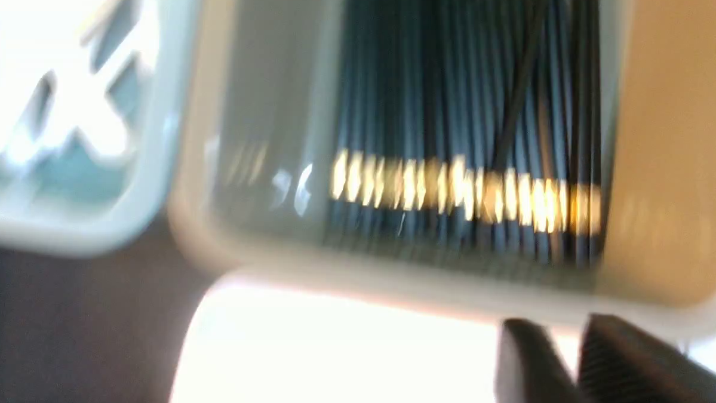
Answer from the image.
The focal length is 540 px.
### Work out how far pixel (205, 12) is from the camera's viewpoint. Tell me briefly.
0.22 m from the camera.

### Estimate how far from the lens pixel (485, 230) is. Tell me briefly.
It's about 0.28 m away.

### For this image, determine the depth of pixel (377, 207). Tell me briefly.
It's roughly 0.29 m from the lens.

### Measure pixel (99, 381) to pixel (377, 207), straight line. Tell me briefly.
The distance is about 0.19 m.

### Quick one: depth of pixel (199, 215)? Tell me briefly.
Looks like 0.22 m.

### Tell me how far into the scene pixel (99, 381) sits, measured from the camera. Tell me briefly.
The depth is 0.31 m.

